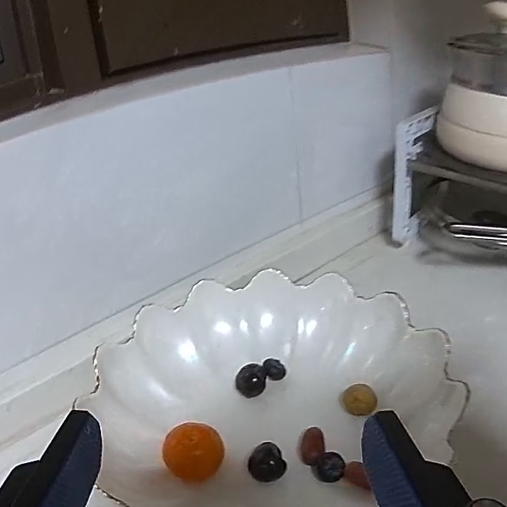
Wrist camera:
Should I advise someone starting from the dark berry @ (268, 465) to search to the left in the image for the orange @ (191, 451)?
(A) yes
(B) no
A
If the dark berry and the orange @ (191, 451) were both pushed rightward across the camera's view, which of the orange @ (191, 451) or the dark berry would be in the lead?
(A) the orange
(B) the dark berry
B
